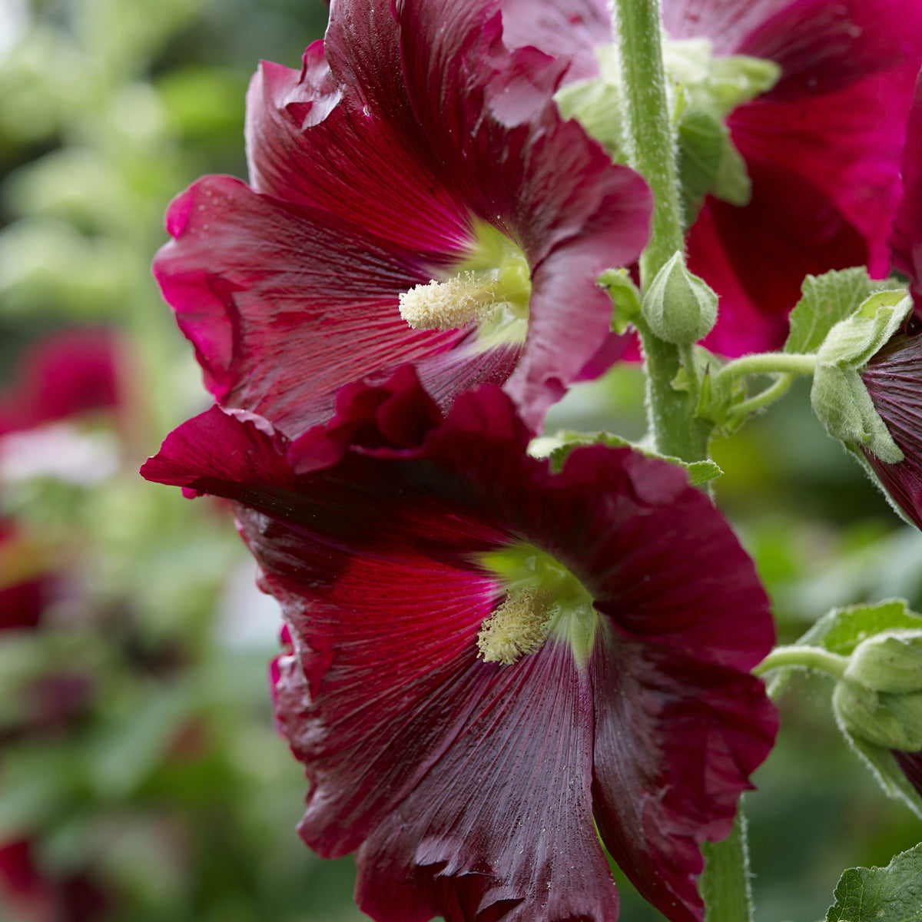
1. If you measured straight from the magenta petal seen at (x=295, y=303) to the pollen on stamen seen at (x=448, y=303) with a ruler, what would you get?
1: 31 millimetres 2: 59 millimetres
1
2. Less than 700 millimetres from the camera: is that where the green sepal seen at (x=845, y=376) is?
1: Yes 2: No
1
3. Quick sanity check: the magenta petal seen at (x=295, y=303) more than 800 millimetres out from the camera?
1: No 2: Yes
1
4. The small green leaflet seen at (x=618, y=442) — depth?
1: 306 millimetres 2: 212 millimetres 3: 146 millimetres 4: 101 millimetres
1
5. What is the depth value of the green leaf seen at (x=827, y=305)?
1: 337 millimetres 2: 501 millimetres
1
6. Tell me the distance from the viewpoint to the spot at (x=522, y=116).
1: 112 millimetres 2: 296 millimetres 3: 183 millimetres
2
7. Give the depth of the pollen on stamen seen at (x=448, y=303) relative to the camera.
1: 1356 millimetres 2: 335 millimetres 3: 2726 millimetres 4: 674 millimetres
2
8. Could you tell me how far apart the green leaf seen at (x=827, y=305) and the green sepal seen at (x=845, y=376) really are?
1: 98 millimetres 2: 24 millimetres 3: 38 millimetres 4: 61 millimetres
2
